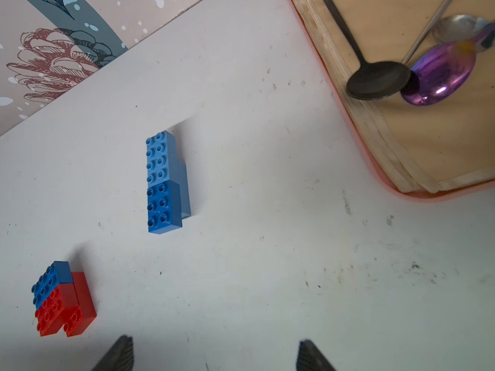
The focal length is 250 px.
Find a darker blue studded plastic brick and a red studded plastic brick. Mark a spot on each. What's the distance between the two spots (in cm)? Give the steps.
Darker blue studded plastic brick: at (57, 276), depth ≈ 30.8 cm
Red studded plastic brick: at (57, 308), depth ≈ 29.5 cm
Difference across the image ≈ 3.1 cm
Depth difference = 30.8 - 29.5 = 1.3 cm
Total distance = sqrt(difference across the image^2 + depth difference^2) = sqrt(3.1^2 + 1.3^2) = 3.4 cm
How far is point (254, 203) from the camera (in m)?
0.252
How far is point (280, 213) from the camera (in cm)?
23.8
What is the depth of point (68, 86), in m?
0.501
